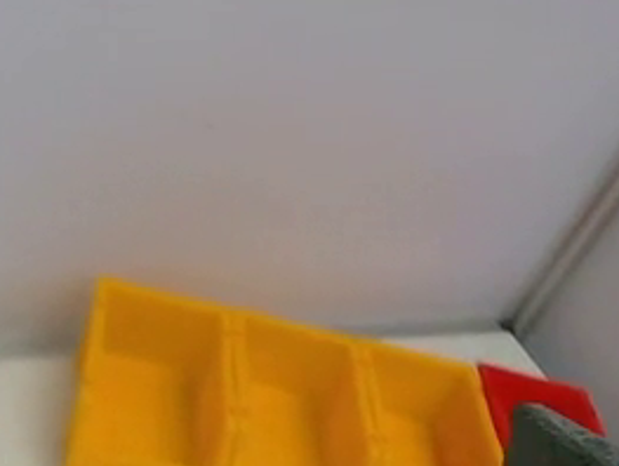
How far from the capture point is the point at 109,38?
64.8 centimetres

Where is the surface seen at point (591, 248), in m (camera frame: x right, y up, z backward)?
(0.314, -0.019, -1.062)

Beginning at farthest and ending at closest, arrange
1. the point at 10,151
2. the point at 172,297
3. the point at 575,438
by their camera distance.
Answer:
the point at 172,297, the point at 10,151, the point at 575,438

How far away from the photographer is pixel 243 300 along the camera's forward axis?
89.2cm

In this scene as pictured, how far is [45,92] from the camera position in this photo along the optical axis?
652mm

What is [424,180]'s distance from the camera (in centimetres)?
89.6

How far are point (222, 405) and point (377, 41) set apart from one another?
0.316 meters

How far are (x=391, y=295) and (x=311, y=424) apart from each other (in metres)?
0.210

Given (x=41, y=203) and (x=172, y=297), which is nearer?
(x=41, y=203)

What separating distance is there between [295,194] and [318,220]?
4.8 centimetres

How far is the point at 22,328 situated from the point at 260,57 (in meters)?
0.309

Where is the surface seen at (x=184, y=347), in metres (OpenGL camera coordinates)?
(-0.111, -0.102, -0.808)

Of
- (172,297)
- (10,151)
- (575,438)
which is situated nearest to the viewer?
(575,438)

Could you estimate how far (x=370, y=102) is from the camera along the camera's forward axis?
800mm

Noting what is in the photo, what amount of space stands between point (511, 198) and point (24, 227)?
507mm

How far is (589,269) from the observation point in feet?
3.495

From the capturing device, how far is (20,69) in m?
0.630

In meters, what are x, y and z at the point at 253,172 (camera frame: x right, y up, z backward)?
(-0.049, 0.050, -0.789)

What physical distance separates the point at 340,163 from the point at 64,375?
304mm

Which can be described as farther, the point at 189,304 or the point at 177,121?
the point at 189,304

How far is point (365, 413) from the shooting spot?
76.5cm

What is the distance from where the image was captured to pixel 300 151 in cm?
80.1
